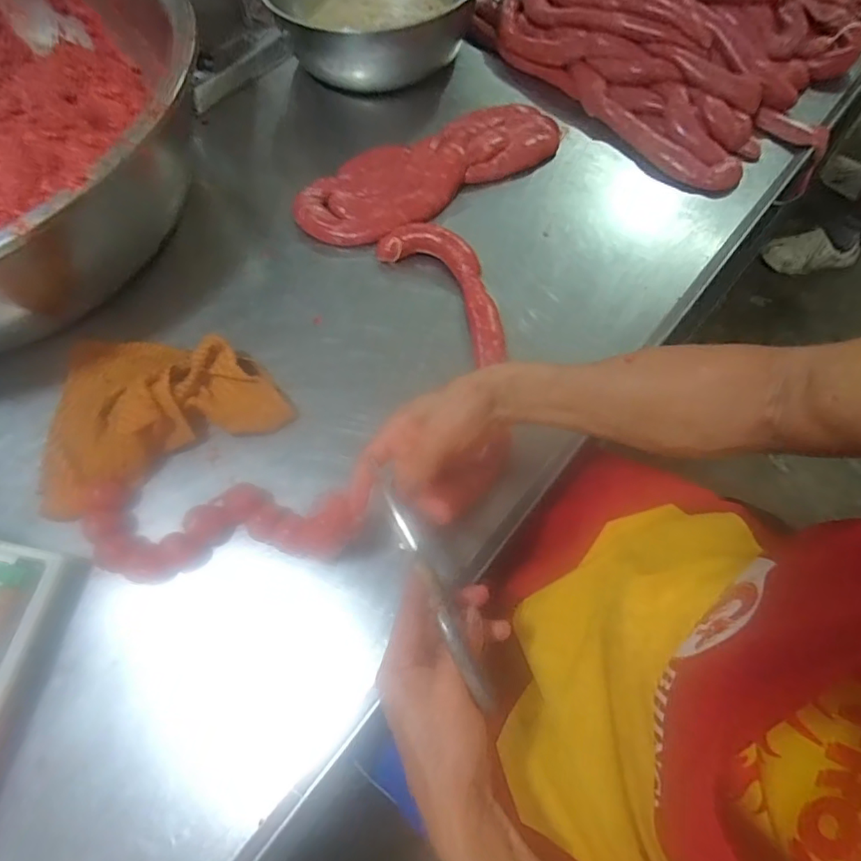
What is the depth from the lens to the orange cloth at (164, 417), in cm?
57.2
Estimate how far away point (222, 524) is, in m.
0.50
